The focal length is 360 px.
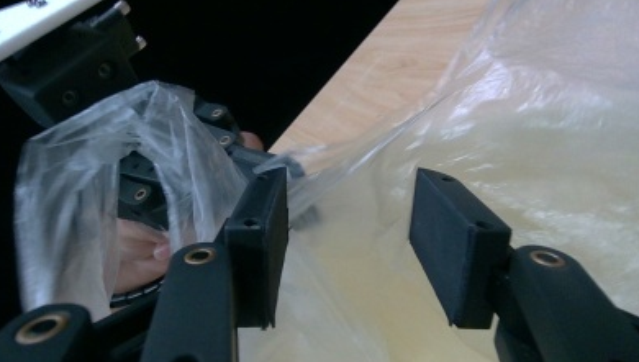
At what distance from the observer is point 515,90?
1.062ft

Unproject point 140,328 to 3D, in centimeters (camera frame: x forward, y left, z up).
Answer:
(6.7, 3.4, -2.8)

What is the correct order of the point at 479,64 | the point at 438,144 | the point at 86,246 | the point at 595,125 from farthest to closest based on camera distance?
the point at 479,64 → the point at 438,144 → the point at 595,125 → the point at 86,246

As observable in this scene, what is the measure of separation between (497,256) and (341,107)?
468mm

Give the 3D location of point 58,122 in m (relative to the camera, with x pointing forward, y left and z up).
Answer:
(0.152, 0.113, 0.026)

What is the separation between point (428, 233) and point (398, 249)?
22.8cm

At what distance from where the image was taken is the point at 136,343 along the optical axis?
6.2 cm

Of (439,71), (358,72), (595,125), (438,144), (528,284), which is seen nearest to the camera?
(528,284)

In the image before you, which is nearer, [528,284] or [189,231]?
[528,284]

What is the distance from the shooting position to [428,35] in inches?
19.28

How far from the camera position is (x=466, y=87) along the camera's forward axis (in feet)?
1.203

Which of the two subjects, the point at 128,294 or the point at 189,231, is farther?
the point at 128,294

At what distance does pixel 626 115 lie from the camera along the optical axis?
0.834ft

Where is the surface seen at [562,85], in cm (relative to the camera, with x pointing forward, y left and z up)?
(29.6, -20.2, 7.9)

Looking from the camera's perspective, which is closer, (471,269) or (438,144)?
(471,269)

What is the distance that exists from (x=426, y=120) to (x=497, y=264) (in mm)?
314

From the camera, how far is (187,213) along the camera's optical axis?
130 millimetres

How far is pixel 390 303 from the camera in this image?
0.289m

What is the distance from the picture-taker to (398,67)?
49.0cm

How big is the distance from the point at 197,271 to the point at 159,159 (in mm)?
102

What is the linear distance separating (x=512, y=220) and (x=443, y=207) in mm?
211

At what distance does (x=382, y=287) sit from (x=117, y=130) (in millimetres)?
233

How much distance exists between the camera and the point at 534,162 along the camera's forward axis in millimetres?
280
